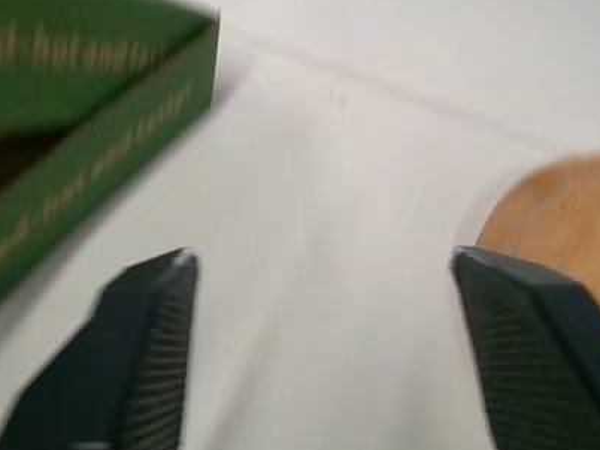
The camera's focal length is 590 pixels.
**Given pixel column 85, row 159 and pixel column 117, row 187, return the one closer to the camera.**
Looks like pixel column 85, row 159.

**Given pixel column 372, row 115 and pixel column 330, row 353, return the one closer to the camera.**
Looks like pixel column 330, row 353.

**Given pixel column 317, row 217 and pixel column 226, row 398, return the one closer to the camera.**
Looks like pixel column 226, row 398.

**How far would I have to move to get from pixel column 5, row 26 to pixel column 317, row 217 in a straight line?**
12cm or so.

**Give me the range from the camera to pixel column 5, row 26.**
That's 13cm.

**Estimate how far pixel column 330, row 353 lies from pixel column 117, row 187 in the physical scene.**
10cm or so.

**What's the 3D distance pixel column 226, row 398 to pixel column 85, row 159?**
Approximately 9cm.

